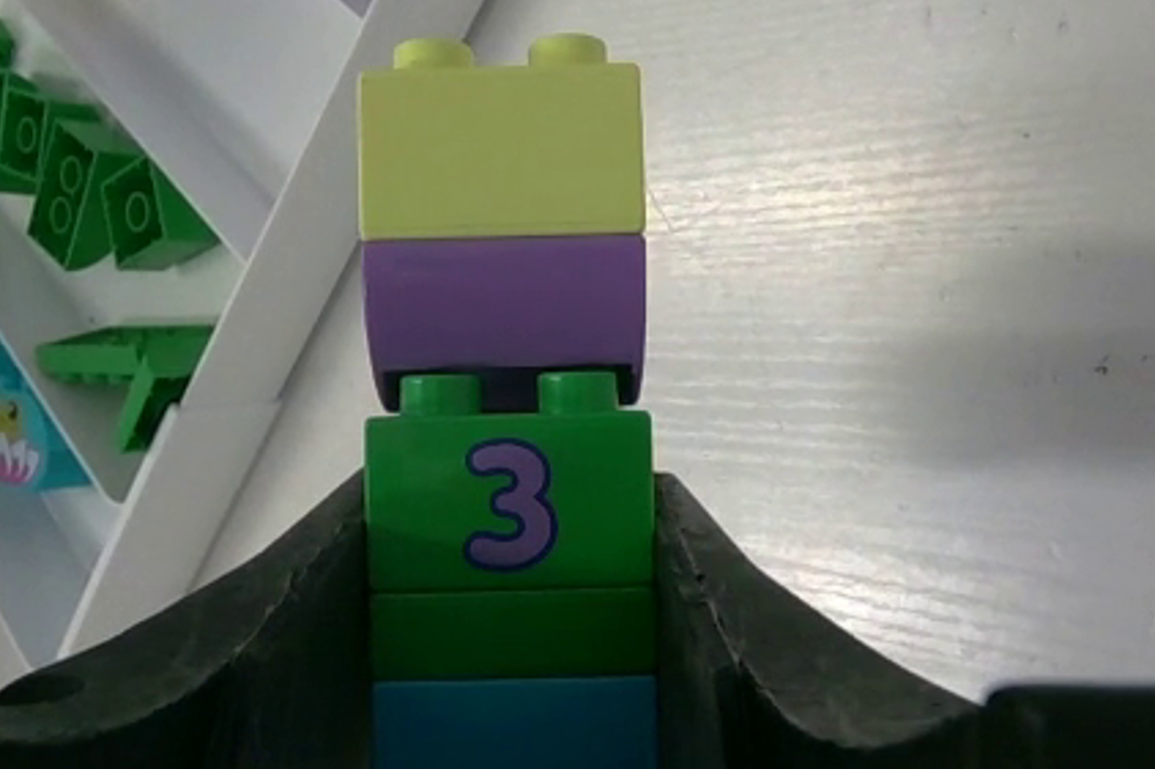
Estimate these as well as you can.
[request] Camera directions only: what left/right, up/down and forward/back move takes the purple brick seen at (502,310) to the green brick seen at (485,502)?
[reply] left: 0.2 centimeters, down: 2.1 centimeters and back: 0.2 centimeters
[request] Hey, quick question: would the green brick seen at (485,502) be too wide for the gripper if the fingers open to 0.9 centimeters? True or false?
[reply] true
